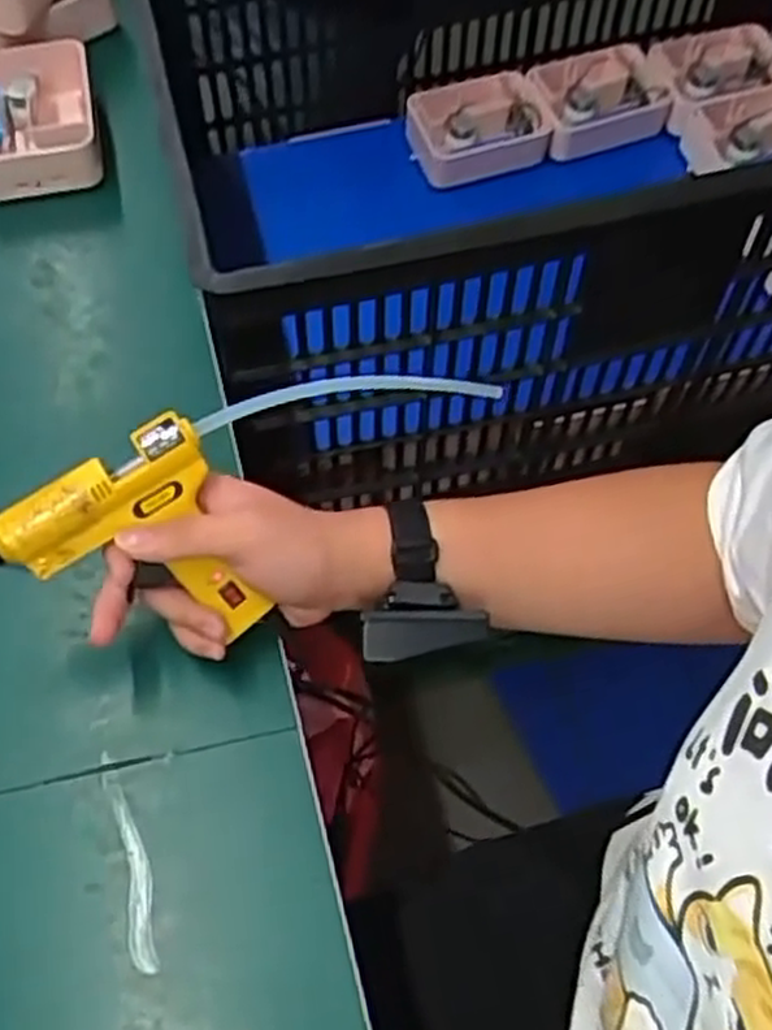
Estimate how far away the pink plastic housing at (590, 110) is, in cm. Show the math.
Edge pixels: (552, 134), (671, 100)
Real size: about 12.7 cm
Apparent size = sqrt((671 - 552)^2 + (134 - 100)^2) = 124 px
Focal length: about 960 px
Distance from the camera = focal length * real size / apparent size = 960 * 12.7 / 124 = 98.3 cm
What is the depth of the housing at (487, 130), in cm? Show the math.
Edge pixels: (409, 147), (549, 111)
Real size: about 14.6 cm
Apparent size = sqrt((549 - 409)^2 + (147 - 111)^2) = 145 px
Distance from the camera = focal length * real size / apparent size = 960 * 14.6 / 145 = 96.7 cm
